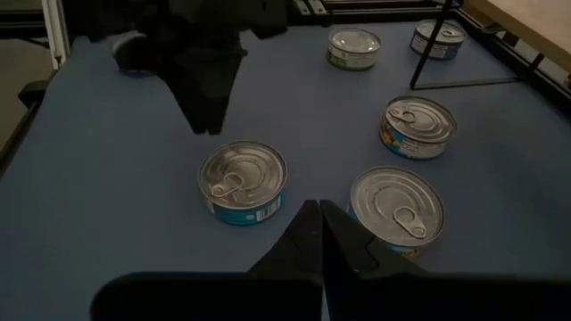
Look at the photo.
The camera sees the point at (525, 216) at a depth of two hundred ninety-eight millimetres.
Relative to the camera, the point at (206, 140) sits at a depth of three hundred fifty-four millimetres.
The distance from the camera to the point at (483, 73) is four hundred seventy-five millimetres.
